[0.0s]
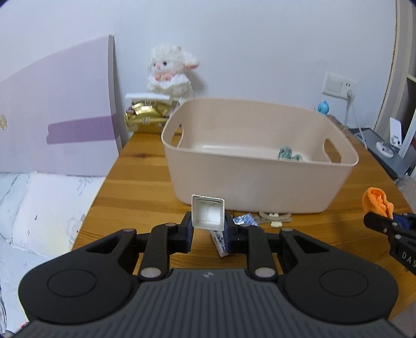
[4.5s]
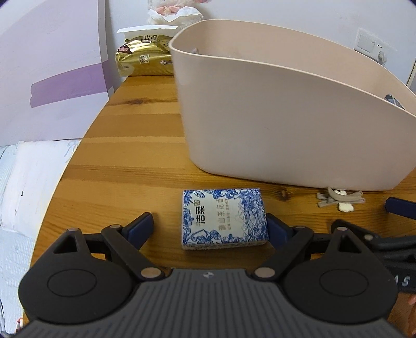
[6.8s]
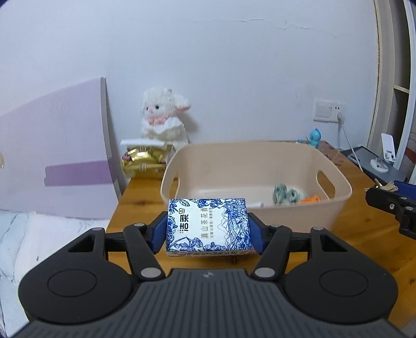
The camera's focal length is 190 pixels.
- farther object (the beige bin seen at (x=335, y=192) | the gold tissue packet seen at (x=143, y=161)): gold tissue packet
